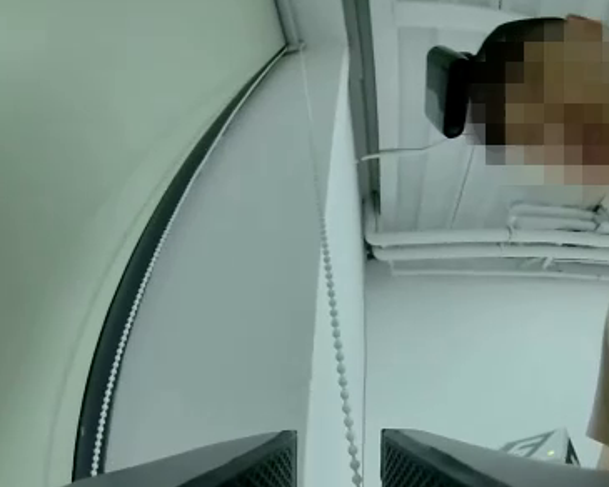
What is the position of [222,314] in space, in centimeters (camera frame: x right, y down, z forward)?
(-8.9, 7.3, 26.0)

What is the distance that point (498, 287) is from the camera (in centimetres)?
167.8

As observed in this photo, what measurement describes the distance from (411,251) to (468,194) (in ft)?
2.097

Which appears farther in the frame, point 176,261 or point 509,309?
point 509,309

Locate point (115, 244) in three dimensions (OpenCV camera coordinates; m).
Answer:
(-0.228, -0.009, 0.281)

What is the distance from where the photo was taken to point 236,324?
24.7 cm

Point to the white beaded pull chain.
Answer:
(339,367)

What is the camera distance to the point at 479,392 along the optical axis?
1240mm

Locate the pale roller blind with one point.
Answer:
(7,234)

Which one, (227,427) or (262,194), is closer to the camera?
(227,427)

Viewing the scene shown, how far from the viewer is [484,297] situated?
165.9cm

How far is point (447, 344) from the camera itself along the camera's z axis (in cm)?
151.4

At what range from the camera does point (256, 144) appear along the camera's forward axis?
1.568 ft

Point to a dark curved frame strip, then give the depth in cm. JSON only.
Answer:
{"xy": [109, 332], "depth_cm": 25.0}

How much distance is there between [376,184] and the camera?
5.959ft

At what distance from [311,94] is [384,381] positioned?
1632 millimetres

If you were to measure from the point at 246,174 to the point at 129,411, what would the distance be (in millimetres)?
365

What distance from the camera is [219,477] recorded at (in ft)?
0.194

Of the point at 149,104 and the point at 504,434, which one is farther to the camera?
the point at 504,434

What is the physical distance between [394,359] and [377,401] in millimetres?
319
